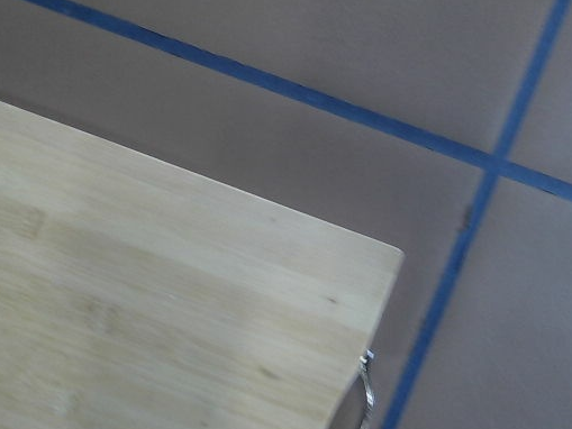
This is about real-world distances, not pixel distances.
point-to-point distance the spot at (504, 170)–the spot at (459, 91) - 5.7 centimeters
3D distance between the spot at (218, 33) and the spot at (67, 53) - 9.7 centimeters
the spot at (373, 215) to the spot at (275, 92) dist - 10.0 centimeters
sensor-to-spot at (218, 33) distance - 33.3 centimeters
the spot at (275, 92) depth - 33.3 centimeters
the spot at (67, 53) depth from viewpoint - 33.1 centimeters
